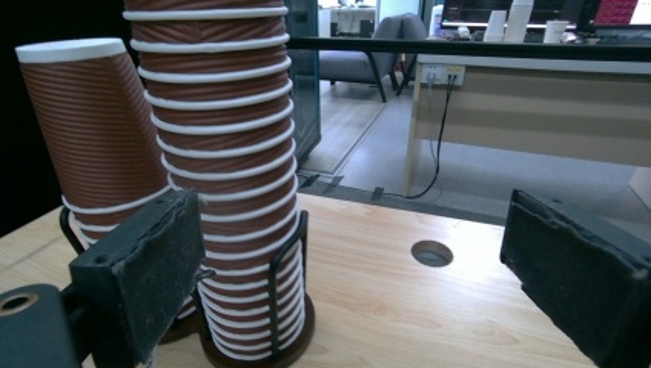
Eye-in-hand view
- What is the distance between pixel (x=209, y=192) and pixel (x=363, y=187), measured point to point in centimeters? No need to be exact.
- approximately 168 cm
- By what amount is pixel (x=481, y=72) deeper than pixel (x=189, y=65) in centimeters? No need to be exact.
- approximately 122 cm
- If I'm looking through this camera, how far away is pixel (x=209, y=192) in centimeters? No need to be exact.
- approximately 20 cm
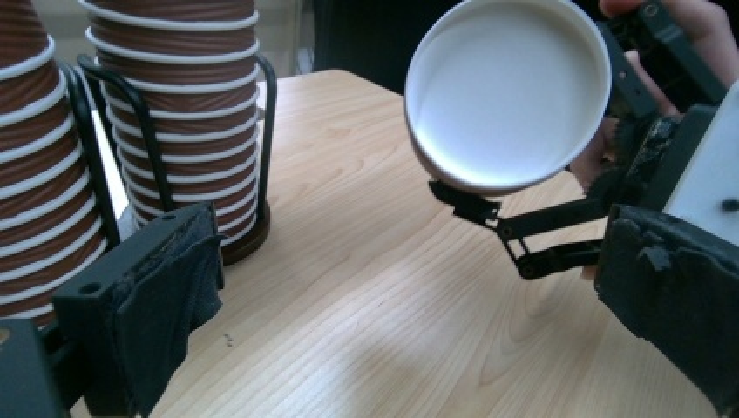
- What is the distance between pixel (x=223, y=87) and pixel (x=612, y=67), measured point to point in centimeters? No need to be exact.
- approximately 19 cm
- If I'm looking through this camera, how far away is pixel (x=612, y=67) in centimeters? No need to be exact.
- approximately 17 cm
